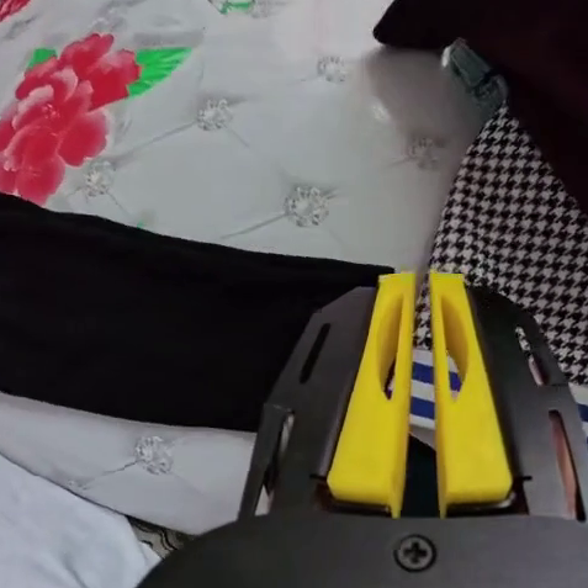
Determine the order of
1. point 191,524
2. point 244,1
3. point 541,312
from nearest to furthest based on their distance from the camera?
point 541,312, point 191,524, point 244,1

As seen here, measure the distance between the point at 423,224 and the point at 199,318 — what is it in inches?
7.97

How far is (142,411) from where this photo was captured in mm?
276

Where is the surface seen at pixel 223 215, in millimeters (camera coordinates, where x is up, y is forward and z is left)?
(65, 293, 61)

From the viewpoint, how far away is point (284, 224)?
0.950 feet

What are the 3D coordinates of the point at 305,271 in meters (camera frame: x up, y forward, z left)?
(0.017, 0.270, -0.008)

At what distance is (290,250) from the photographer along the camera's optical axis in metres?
0.287

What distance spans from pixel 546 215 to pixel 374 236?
0.468ft

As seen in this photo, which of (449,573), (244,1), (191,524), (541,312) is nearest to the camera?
(449,573)

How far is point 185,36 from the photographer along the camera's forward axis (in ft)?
1.050

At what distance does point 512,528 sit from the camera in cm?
4.0

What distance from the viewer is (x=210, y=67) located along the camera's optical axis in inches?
12.29

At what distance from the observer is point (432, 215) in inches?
11.14

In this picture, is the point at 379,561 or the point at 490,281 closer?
the point at 379,561

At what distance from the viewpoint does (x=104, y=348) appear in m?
0.283

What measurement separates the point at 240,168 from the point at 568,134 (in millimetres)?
269

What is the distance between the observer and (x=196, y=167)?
299 mm

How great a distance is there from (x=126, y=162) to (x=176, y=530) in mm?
336

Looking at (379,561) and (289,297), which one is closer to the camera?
(379,561)

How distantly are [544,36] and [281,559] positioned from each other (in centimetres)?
32.6

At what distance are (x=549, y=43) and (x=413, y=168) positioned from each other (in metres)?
0.160

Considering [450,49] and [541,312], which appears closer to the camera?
[541,312]

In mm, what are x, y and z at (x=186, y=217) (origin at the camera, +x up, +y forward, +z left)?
(63, 295, 94)
